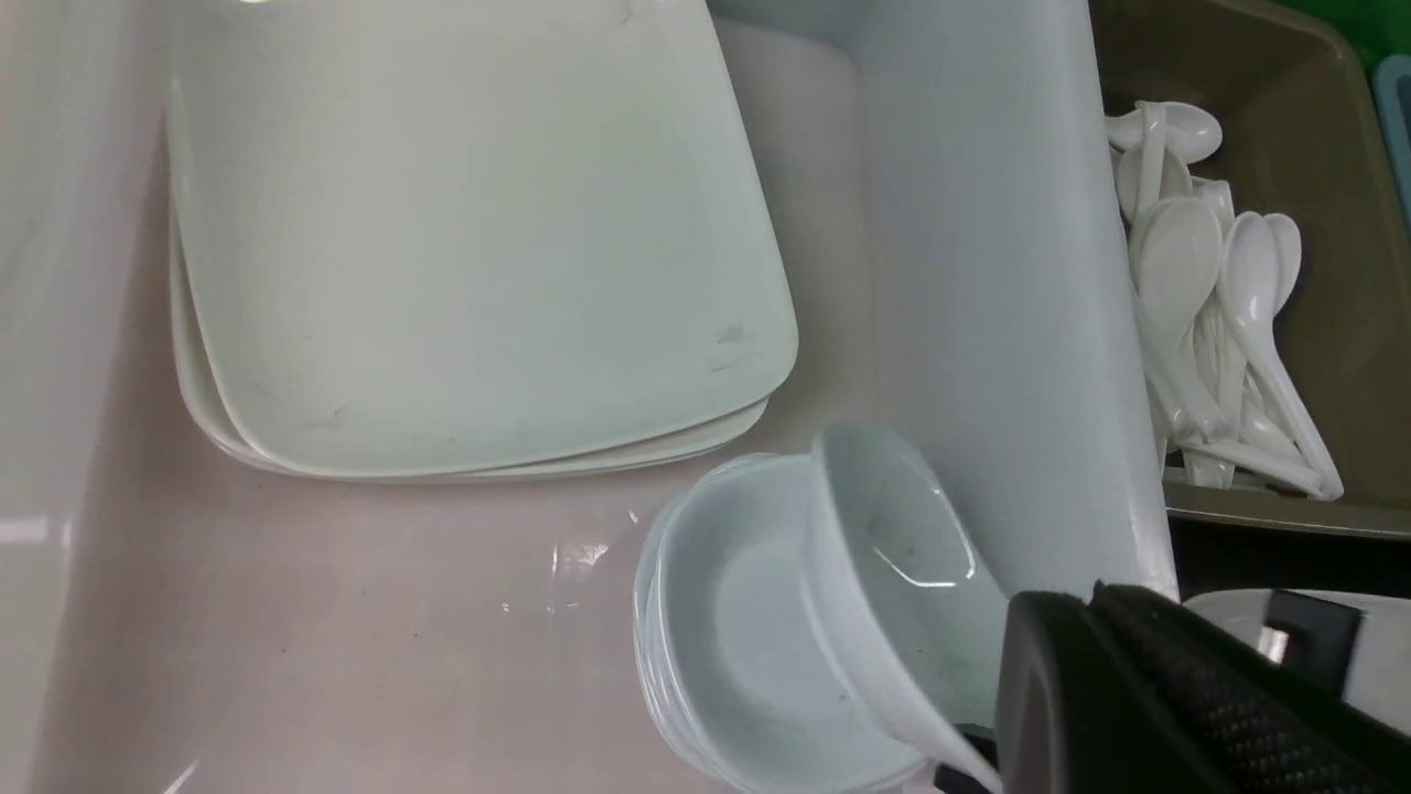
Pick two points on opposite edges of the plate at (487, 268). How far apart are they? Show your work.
True size ~ 23.9 cm
Edge pixels: (184, 242), (769, 222)
Size in the image = sqrt((769 - 184)**2 + (242 - 222)**2) = 585 px
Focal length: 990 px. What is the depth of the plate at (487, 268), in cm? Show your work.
Depth = focal length * true size / size in the image = 990 * 23.9 / 585 = 40.4 cm
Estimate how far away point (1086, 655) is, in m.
0.100
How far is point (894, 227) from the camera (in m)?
0.503
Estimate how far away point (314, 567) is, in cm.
39.1
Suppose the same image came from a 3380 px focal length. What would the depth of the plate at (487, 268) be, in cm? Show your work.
Depth = focal length * true size / size in the image = 3380 * 23.9 / 585 = 138.1 cm
